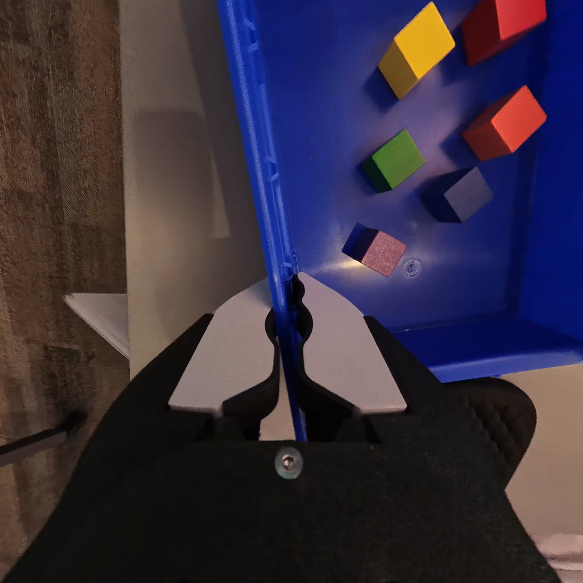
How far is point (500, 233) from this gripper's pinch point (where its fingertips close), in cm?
17.3

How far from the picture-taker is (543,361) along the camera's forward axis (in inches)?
6.59

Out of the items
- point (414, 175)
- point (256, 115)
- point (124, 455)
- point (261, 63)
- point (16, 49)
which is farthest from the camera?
point (16, 49)

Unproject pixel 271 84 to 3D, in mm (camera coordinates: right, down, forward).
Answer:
(-13, -132, 156)

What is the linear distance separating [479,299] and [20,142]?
50.52 inches

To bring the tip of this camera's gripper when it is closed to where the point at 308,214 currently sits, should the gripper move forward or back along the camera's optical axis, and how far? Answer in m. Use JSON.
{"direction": "forward", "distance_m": 0.035}

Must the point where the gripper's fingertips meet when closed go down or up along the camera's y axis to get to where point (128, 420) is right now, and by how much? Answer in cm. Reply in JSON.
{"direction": "down", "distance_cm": 3.9}

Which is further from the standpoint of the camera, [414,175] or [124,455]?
[414,175]

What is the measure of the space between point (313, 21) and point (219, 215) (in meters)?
0.132

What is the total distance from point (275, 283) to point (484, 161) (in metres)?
0.185

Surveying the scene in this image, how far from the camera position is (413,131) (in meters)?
0.168

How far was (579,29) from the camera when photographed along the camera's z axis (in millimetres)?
142

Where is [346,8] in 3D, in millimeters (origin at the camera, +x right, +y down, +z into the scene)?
(34, -173, 149)

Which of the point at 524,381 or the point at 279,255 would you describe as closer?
the point at 279,255

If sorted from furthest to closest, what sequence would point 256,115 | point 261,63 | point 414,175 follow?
point 414,175, point 261,63, point 256,115

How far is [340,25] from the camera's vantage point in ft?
0.496

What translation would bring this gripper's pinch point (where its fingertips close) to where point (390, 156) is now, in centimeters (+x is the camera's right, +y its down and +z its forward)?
(6.2, -7.6, 0.8)

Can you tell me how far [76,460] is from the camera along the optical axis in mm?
1154

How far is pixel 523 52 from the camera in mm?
157

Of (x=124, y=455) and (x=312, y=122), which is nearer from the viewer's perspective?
(x=124, y=455)

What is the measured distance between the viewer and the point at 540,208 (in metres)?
0.178

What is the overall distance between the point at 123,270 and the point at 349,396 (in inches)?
41.83

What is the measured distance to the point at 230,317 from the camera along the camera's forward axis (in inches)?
3.70

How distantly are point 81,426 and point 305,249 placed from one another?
144.7cm

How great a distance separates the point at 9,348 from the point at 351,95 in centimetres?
148.1

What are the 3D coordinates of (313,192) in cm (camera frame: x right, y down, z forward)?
(1.6, -7.1, 17.6)

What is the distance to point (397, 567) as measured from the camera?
0.038m
